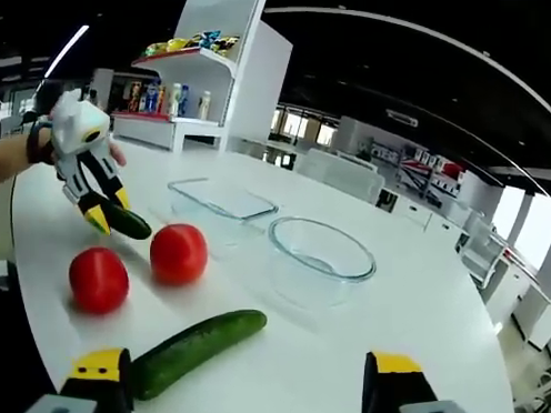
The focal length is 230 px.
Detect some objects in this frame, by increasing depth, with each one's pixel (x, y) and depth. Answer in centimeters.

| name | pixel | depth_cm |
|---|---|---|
| red tomato | [98, 279] | 19.0 |
| red tomato | [178, 252] | 25.5 |
| round glass bowl | [314, 263] | 39.8 |
| white display shelf | [182, 64] | 102.2 |
| white chair | [350, 178] | 108.3 |
| white cabinet | [403, 207] | 191.9 |

